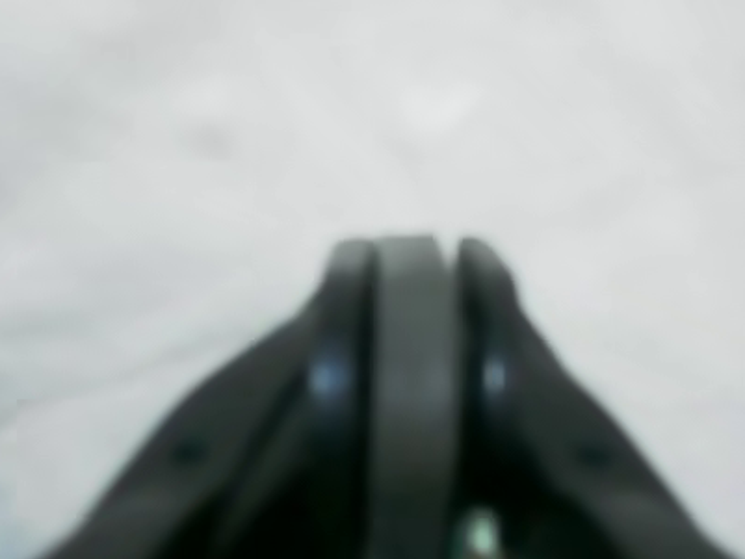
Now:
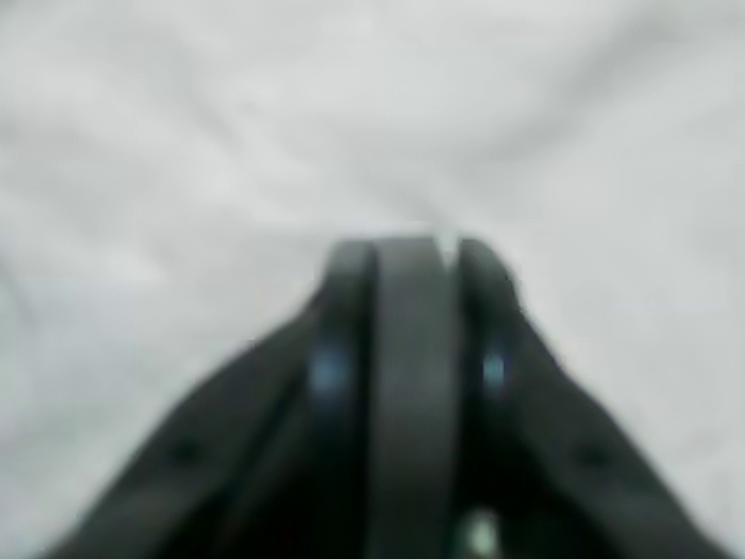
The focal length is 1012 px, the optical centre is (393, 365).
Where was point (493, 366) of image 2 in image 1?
on the gripper
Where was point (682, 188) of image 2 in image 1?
out of view
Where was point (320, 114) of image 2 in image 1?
out of view
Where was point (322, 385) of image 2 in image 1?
on the gripper
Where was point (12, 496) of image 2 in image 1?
out of view
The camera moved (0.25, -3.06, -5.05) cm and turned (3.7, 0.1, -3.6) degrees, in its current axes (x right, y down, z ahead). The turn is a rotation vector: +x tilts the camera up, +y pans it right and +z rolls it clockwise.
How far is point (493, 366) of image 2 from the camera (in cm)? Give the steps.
In image 1: it moves with the camera, so can't triangulate
Depth by eye ≈ 9.7 cm
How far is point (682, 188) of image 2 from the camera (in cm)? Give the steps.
In image 1: out of view, so can't triangulate
Depth by eye ≈ 15.7 cm
